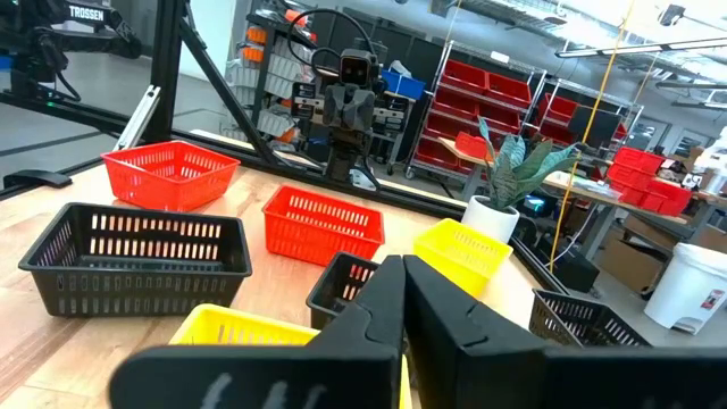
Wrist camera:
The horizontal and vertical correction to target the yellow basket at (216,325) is 11.2 centimeters to the left and 10.9 centimeters down.
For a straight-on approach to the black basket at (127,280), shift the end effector 18.5 centimeters to the left and 8.9 centimeters down.
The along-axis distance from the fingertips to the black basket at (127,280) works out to 13.8 centimeters.
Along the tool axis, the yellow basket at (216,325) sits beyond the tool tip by 11.2 centimeters.
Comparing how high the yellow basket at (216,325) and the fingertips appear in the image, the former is lower.
